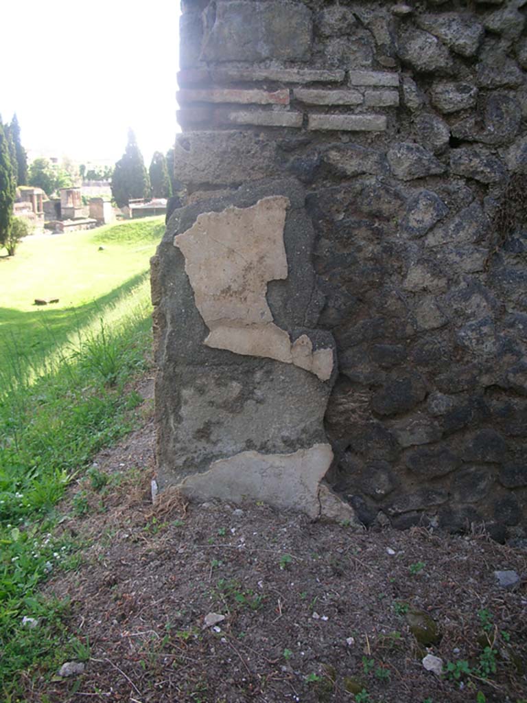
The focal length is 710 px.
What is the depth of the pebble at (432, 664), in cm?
170.8
